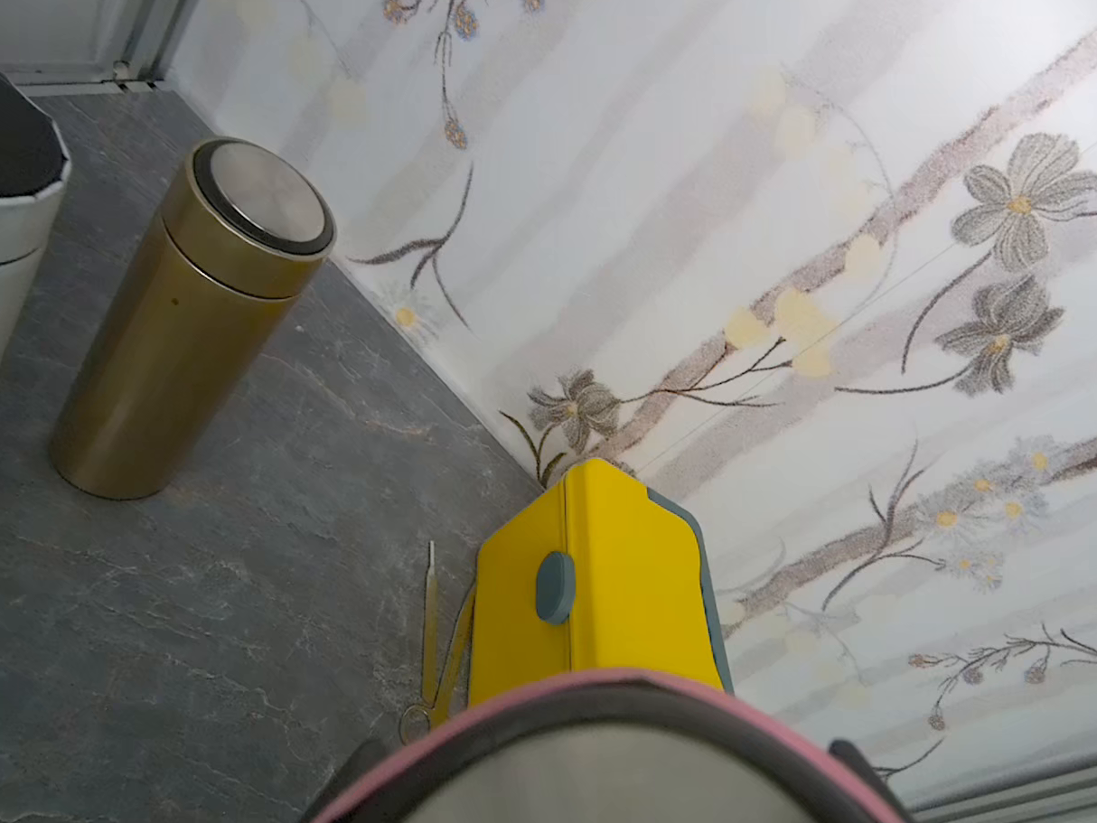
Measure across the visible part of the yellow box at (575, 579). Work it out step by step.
Actual span ≈ 19.1 cm
Edge pixels: (476, 585), (710, 572)
Span in the image = √((710 − 476)² + (585 − 572)²) = 234 px
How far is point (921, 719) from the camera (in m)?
0.73
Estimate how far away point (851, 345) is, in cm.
55.8
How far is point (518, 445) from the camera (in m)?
0.67
